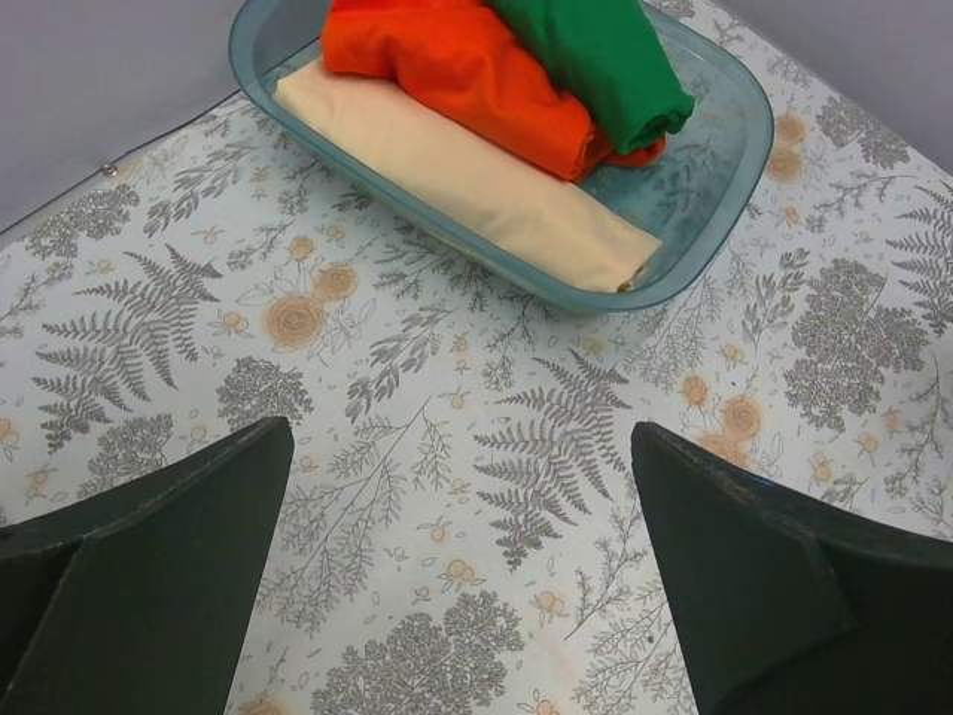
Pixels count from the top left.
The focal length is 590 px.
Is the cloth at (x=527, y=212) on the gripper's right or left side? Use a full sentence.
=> From the hand's current position, the cloth at (x=527, y=212) is to the right.
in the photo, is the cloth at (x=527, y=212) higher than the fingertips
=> Yes.
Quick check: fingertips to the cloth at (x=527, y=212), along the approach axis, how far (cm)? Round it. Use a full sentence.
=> The approach-axis offset between the TCP and the cloth at (x=527, y=212) is 24 cm.
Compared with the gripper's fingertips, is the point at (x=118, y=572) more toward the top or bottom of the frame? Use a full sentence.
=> The point at (x=118, y=572) is closer to the bottom edge than the gripper's fingertips.
